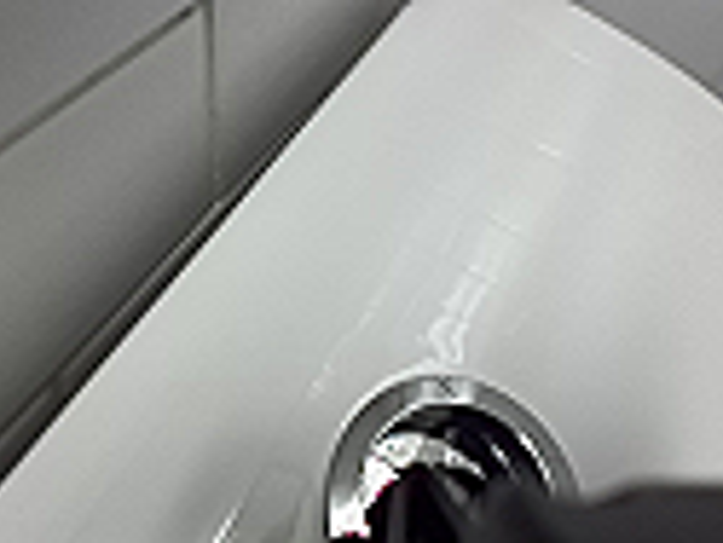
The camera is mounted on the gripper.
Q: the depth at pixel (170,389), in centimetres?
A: 14.6 cm
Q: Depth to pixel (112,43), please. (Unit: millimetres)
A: 107 mm
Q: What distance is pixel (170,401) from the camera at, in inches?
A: 5.8 in
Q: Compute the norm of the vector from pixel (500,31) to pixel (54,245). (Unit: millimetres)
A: 231 mm
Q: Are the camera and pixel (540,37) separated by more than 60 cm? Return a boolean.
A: False
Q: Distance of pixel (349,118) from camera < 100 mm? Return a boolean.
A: False
